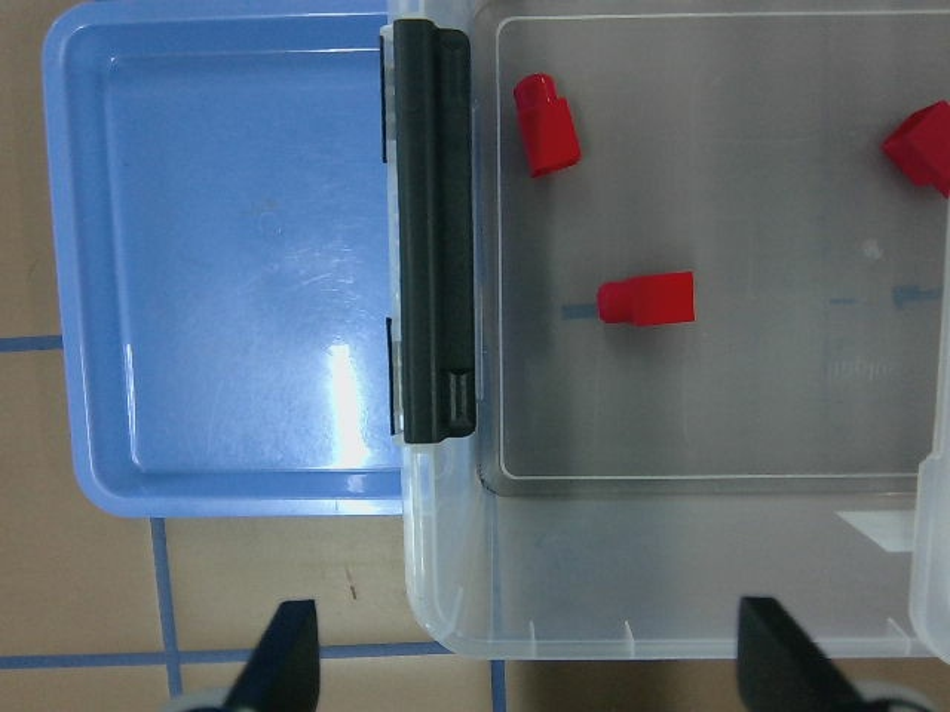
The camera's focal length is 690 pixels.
left or right of the gripper, the red block located at [650, 300]? -> right
Along the approach vector, what's the offset from the TCP to the red block located at [650, 300]? -> 0.27 metres
wrist view, how much up or down to line the jaws with the red block located at [650, 300]? -> 0.07 metres up
